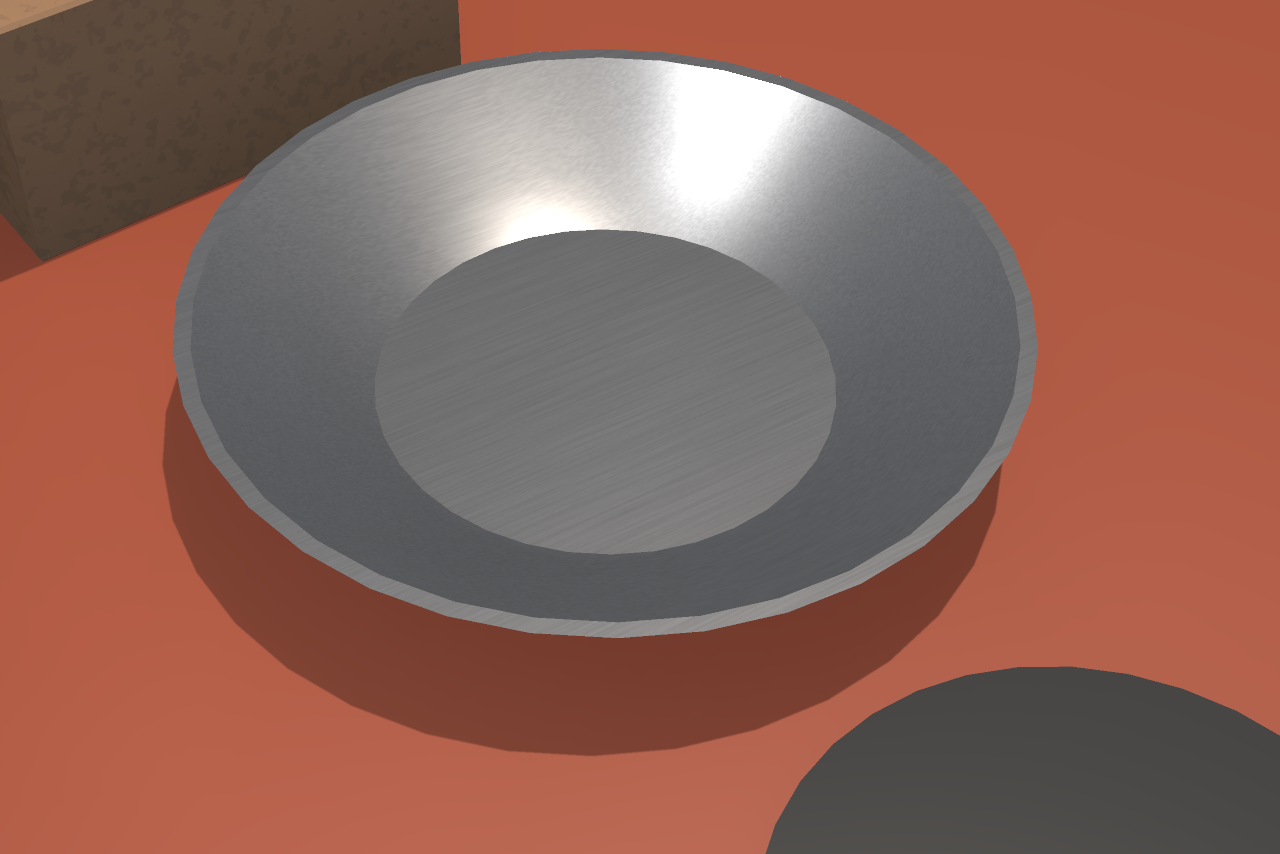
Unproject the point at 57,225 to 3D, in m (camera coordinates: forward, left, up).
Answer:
(0.383, 0.113, 0.039)

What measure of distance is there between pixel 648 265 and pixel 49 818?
15.4cm

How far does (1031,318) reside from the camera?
0.347 meters

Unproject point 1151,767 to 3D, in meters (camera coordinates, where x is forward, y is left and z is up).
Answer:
(0.306, -0.079, -0.053)

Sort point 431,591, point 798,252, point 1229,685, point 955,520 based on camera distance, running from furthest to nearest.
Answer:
point 798,252
point 955,520
point 1229,685
point 431,591

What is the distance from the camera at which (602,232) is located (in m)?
0.391

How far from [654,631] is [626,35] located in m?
0.190

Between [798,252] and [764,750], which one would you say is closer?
[764,750]

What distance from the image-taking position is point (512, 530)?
0.336 metres

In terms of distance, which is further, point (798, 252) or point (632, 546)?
point (798, 252)

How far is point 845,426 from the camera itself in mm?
353

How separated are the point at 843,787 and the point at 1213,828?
0.183 feet

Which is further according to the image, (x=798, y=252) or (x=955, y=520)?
(x=798, y=252)

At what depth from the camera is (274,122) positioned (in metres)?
0.403

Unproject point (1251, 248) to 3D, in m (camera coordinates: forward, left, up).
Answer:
(0.399, -0.123, 0.036)

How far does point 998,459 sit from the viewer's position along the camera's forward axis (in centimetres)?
32.4

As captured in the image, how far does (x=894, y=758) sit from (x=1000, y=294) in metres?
0.092

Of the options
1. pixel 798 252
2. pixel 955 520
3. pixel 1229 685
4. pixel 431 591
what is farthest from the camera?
pixel 798 252

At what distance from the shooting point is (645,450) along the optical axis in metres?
0.350

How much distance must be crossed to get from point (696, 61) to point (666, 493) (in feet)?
0.334

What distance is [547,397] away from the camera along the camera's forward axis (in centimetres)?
35.9

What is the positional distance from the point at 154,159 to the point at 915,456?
162 mm

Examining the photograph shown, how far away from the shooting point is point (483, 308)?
14.76 inches
